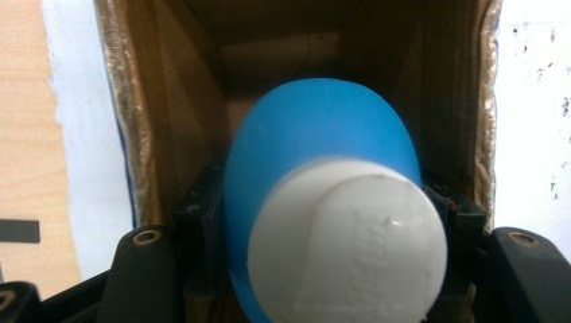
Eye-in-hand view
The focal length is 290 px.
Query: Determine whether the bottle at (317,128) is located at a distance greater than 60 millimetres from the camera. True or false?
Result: true
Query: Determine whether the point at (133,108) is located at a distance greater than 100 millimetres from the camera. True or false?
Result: false
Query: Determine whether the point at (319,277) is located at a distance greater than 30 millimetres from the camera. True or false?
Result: true
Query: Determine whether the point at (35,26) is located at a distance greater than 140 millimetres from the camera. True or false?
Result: true
